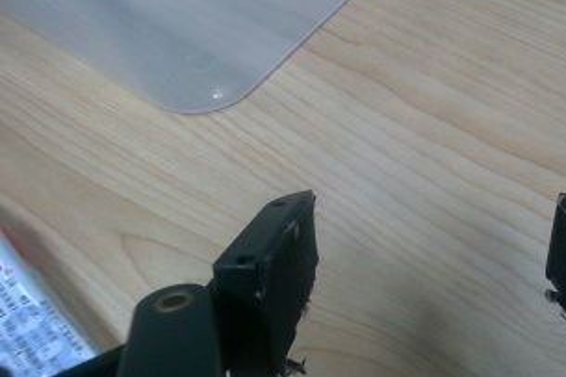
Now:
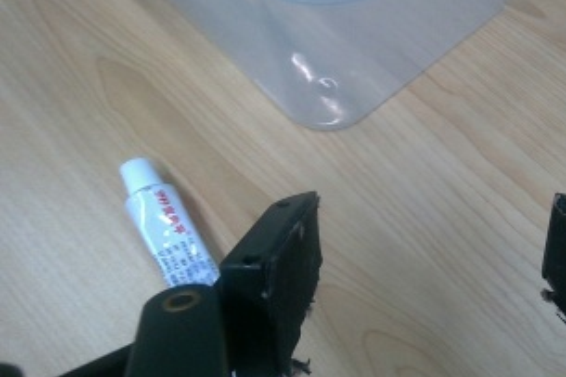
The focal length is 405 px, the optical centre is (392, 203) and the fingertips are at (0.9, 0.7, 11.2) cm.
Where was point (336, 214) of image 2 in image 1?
[235, 209]
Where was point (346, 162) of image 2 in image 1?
[238, 144]
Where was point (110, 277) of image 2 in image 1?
out of view
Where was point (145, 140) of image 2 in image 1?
out of view
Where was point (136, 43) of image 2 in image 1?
out of view
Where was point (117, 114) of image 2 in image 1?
out of view
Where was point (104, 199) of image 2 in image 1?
out of view
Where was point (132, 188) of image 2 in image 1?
out of view
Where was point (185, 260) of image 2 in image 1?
[2, 309]
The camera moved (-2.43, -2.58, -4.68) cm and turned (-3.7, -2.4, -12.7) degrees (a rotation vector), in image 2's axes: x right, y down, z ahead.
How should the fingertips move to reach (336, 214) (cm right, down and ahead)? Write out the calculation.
In image 1: (235, 209)
Lens distortion: small
Corrected for the turn = (235, 209) rotated by (3.7, 2.4, 12.7) degrees = (259, 151)
Parallax in x = 259 - 336 = -77 px
Pixels from centre = 259 - 392 = -133 px
Depth = (focal length · move right - pixels from centre · move ahead) / parallax = (405 · (-2.43) - (-133) · (-4.68)) / (-77) = (-984.15 - 622.44) / (-77) = -1606.59 / (-77) = 20.9 cm
Right of the camera = (x - centre x) · depth / focal length = (336 - 392) · 20.9 / 405 = -2.9 cm
Down from the camera = (y - centre y) · depth / focal length = (214 - 203) · 20.9 / 405 = 0.6 cm
Offset = (right, down, depth) - fingertips = (-2.9, 0.6, 20.9) - (0.9, 0.7, 11.2) = (-3.8, -0.1, 9.7) cm
Between the fingers? no
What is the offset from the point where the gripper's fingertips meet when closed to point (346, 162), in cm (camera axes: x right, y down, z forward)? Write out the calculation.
In image 1: (238, 144)
Lens distortion: small
Corrected for the turn = (238, 144) rotated by (3.7, 2.4, 12.7) degrees = (274, 88)
Parallax in y = 88 - 162 = -74 px
Pixels from centre = 88 - 203 = -115 px
Depth = (focal length · move down - pixels from centre · move ahead) / parallax = (405 · (-2.58) - (-115) · (-4.68)) / (-74) = (-1044.9 - 538.2) / (-74) = -1583.1 / (-74) = 21.4 cm
Right of the camera = (x - centre x) · depth / focal length = (346 - 392) · 21.4 / 405 = -2.4 cm
Down from the camera = (y - centre y) · depth / focal length = (162 - 203) · 21.4 / 405 = -2.2 cm
Offset = (right, down, depth) - fingertips = (-2.4, -2.2, 21.4) - (0.9, 0.7, 11.2) = (-3.3, -2.9, 10.2) cm
Between the fingers? no
